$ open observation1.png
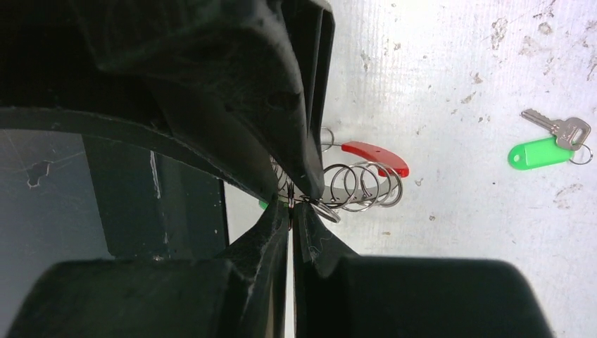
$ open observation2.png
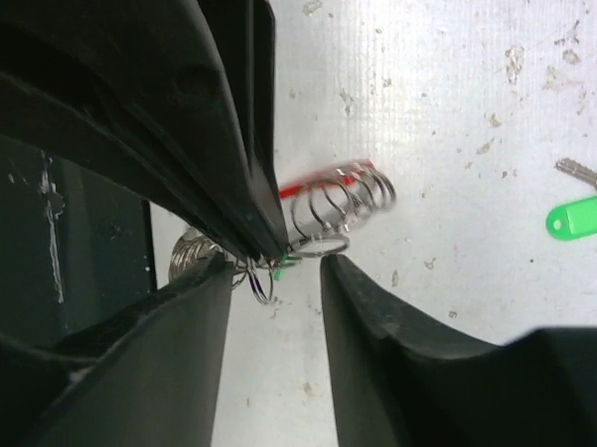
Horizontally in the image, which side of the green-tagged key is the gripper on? Left
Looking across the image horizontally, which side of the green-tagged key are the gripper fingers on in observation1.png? Left
